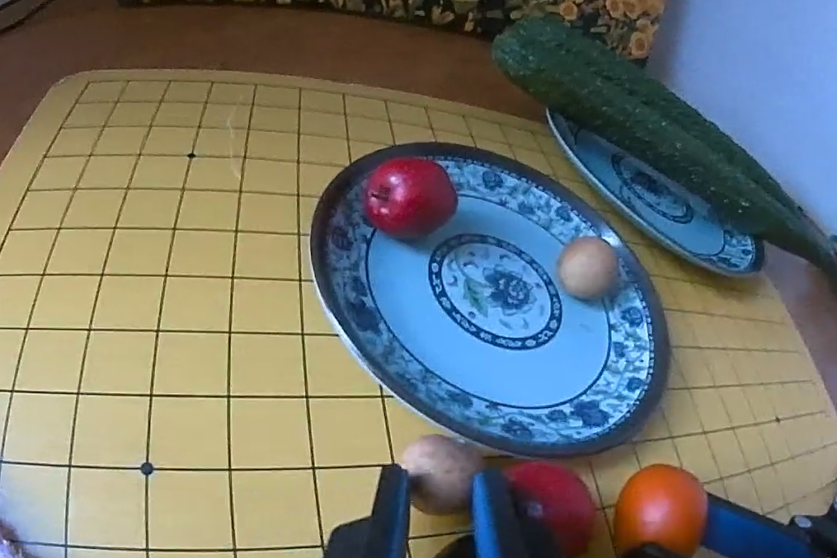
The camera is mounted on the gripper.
Query: To get to the red apple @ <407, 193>, what vertical direction in the photo does the red fruit @ <549, 487> need to move in? Answer in JSON.
Result: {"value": "up"}
Query: Going by the photo, to move the red fruit @ <549, 487> to where the red apple is, would you go right or left? Answer in JSON.
Result: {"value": "left"}
Query: Is the red apple under 77 millimeters across? Answer in JSON.
Result: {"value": true}
Query: Which direction on screen, down or up, brings the tan round fruit @ <439, 465> to the red apple? Answer in JSON.
Result: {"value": "up"}
